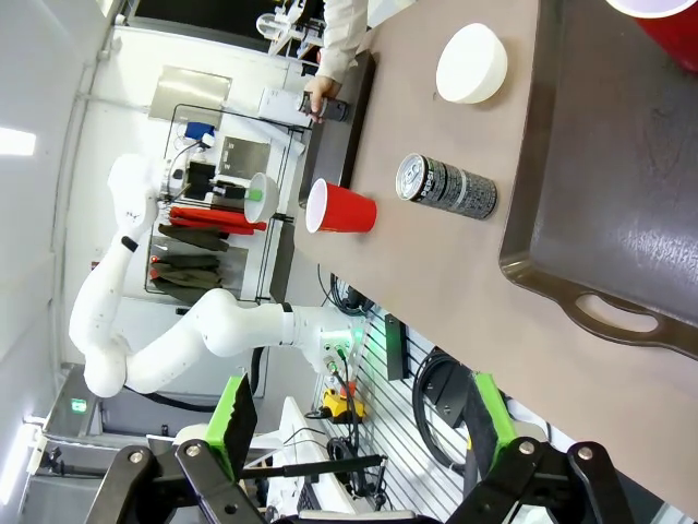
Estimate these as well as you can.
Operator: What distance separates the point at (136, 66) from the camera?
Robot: 323.6 cm.
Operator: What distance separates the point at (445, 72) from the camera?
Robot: 47.2 cm.
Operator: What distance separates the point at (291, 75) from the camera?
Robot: 387.0 cm.
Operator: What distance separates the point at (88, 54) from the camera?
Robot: 273.2 cm.
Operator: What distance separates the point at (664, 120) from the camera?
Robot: 24.5 cm.
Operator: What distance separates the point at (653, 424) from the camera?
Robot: 23.7 cm.
